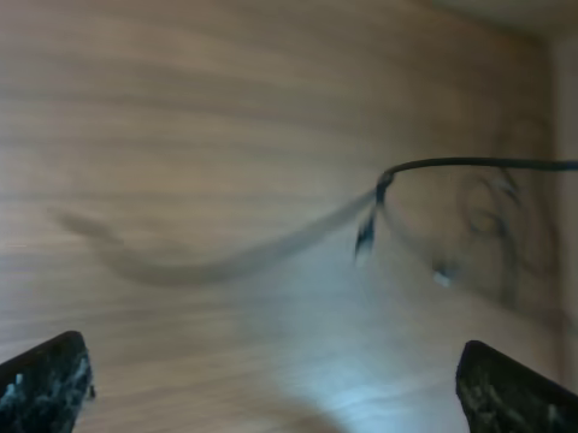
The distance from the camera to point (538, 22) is 0.754 m.
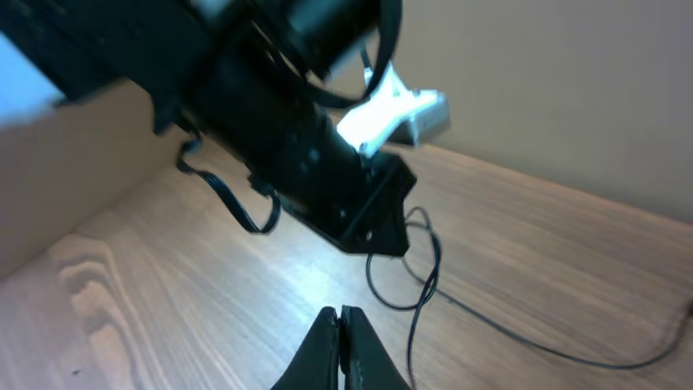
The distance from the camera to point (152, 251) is 0.681 m.
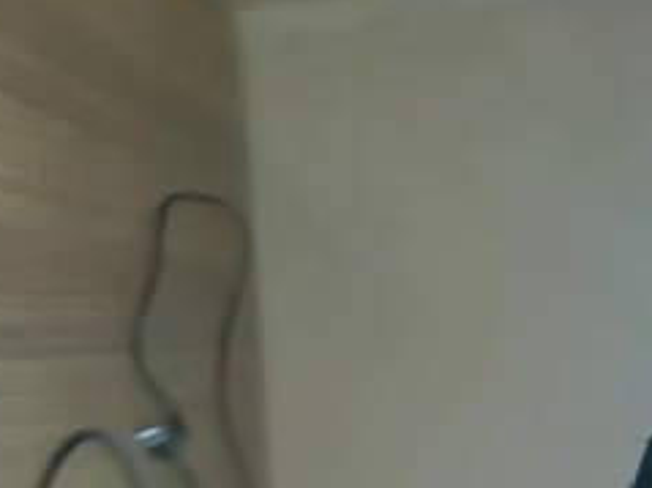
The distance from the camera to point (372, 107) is 0.696 m.
